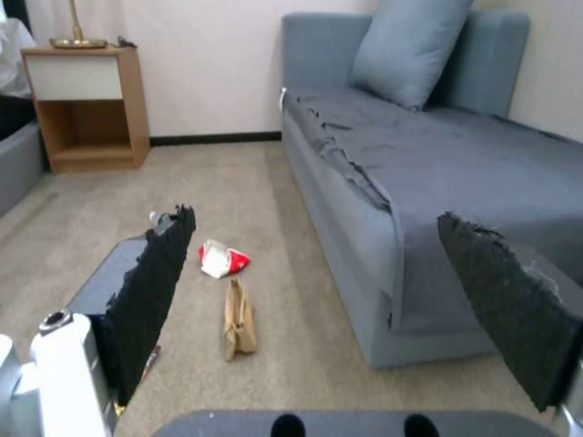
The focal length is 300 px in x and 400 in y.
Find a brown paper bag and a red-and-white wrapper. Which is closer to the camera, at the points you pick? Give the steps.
Brown paper bag: at (238, 320), depth ≈ 74.0 cm
Red-and-white wrapper: at (221, 260), depth ≈ 92.9 cm
Comparison: 74.0 < 92.9
Answer: brown paper bag
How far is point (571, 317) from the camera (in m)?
0.068
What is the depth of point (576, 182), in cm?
66.4
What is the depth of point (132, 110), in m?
1.528
